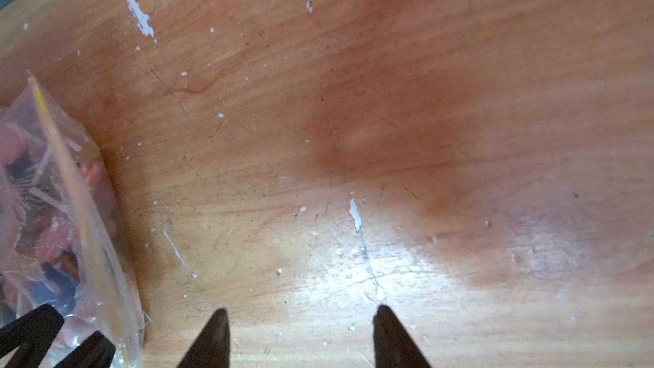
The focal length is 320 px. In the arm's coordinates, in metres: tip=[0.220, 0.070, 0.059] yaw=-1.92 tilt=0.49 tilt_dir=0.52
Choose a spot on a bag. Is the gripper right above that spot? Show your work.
Bag: at (9, 184)
Going straight down, the gripper lands at: (348, 248)
Error right in the picture ≈ -0.210 m
Error up in the picture ≈ 0.006 m
Picture right, in the arm's axes = (cos(yaw), sin(yaw)) = (cos(-1.92), sin(-1.92)) = (-0.342, -0.940)
Picture up, in the arm's axes = (-sin(yaw), cos(yaw)) = (0.940, -0.342)
Move = error right × picture right + error up × picture up = -0.210 × (-0.342, -0.940) + 0.006 × (0.940, -0.342) = (0.077, 0.195) m
Target = tip + move = (0.220, 0.070) + (0.077, 0.195) = (0.297, 0.265) m
Distance to move = √(0.077² + 0.195²) = 0.210 m
Lined up (within 0.02 m)? 0.210 ≥ 0.02, so no
